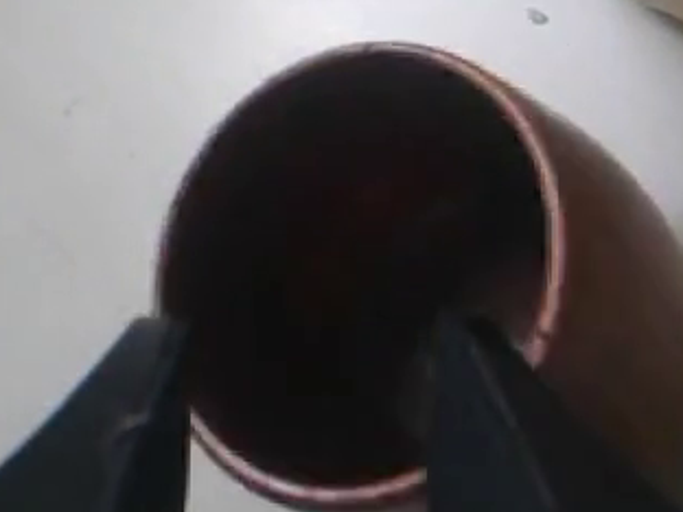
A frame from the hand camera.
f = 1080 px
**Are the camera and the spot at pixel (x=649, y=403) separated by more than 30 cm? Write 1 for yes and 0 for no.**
0

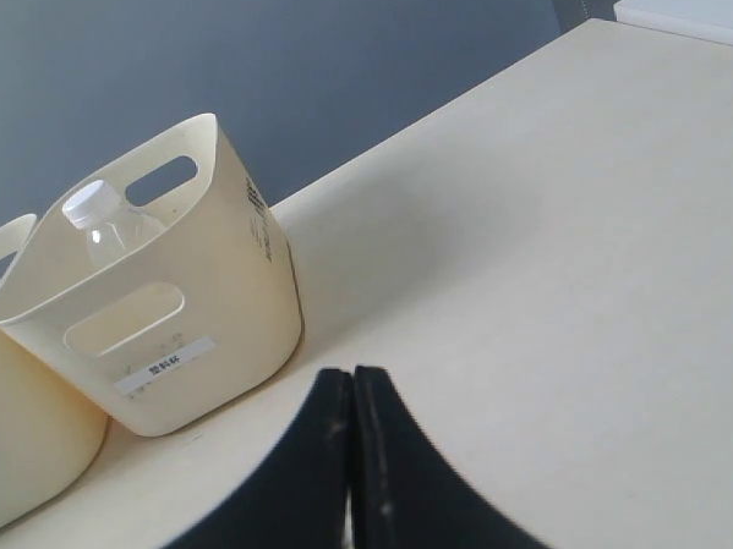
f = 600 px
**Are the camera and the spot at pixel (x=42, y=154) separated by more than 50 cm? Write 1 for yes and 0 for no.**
1

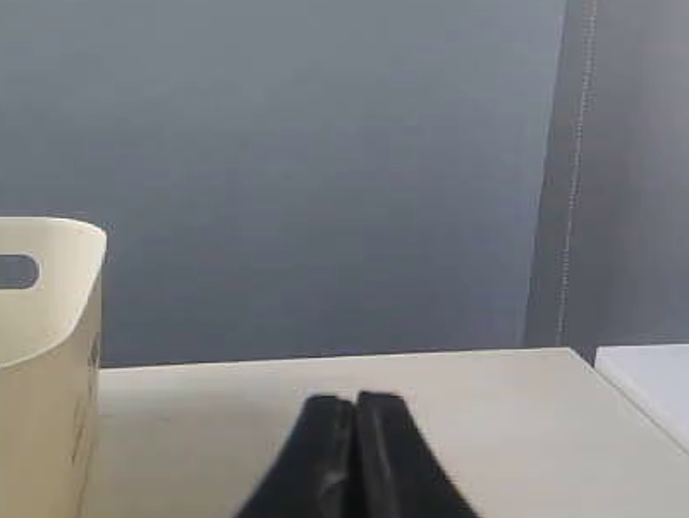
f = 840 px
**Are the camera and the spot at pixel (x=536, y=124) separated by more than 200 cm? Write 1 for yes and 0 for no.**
0

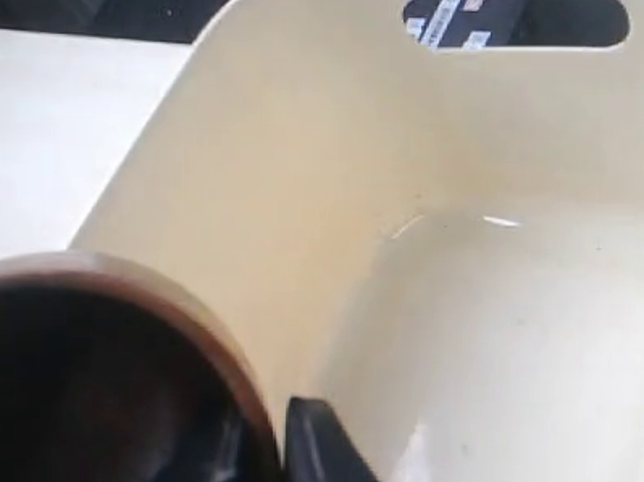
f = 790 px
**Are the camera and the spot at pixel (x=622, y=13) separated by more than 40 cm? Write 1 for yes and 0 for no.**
0

